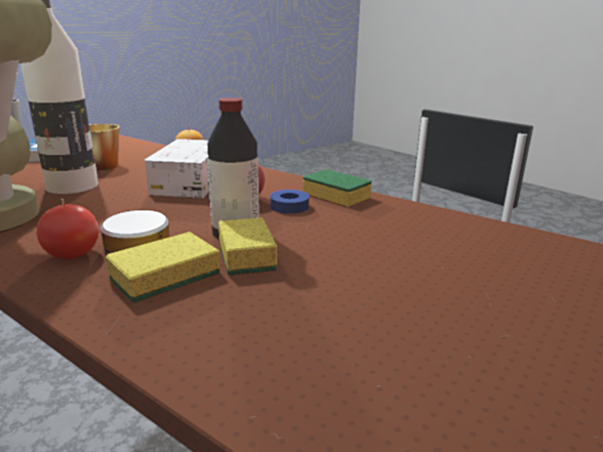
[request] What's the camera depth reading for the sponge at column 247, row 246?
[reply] 559 mm
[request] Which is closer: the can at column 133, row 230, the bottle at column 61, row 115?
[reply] the can
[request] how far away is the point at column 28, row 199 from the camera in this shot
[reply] 698 mm
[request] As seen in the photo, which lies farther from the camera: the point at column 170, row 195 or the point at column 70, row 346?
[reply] the point at column 170, row 195
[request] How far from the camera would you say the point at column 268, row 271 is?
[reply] 574 mm
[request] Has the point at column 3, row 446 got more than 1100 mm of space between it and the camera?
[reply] yes
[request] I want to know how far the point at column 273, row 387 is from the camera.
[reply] 391 mm
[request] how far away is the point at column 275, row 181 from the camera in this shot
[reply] 906 mm
